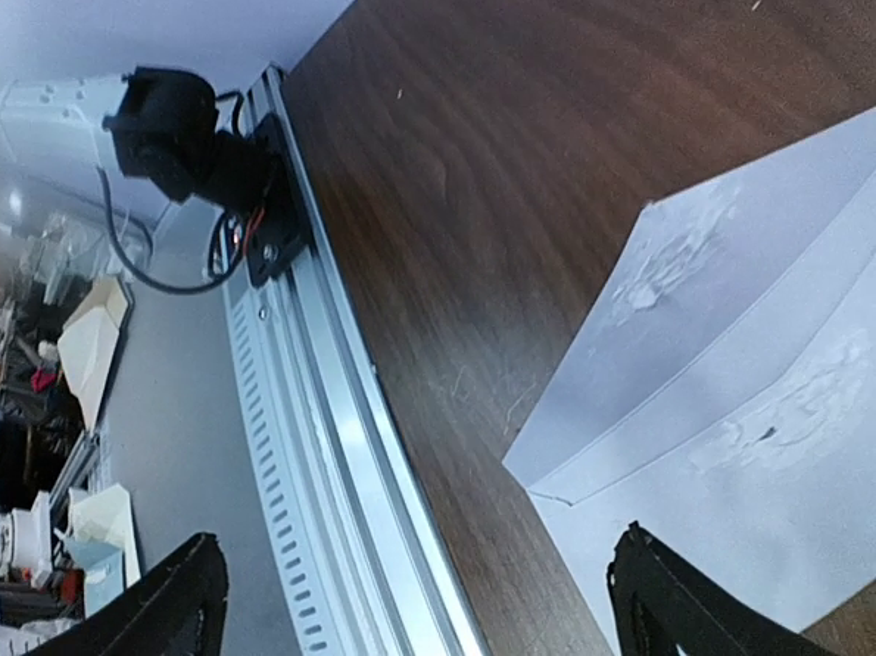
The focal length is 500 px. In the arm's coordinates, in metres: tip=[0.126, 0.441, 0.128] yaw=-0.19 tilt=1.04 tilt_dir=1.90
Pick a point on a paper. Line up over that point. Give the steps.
Paper: pixel (736, 453)
Where the gripper would land: (610, 530)
Gap right in the picture ≈ 0.053 m
Gap up in the picture ≈ 0.021 m
Picture right, in the arm's axes = (cos(yaw), sin(yaw)) = (cos(-0.19), sin(-0.19)) = (0.982, -0.189)
Picture up, in the arm's axes = (-sin(yaw), cos(yaw)) = (0.189, 0.982)
Move = gap right * picture right + gap up * picture up = 0.053 * (0.982, -0.189) + 0.021 * (0.189, 0.982) = (0.056, 0.011) m
Target = tip + move = (0.126, 0.441) + (0.056, 0.011) = (0.182, 0.452) m
Length of the move = sqrt(0.056^2 + 0.011^2) = 0.057 m
Lined up to begin with (within 0.02 m)? 0.057 >= 0.02, so no
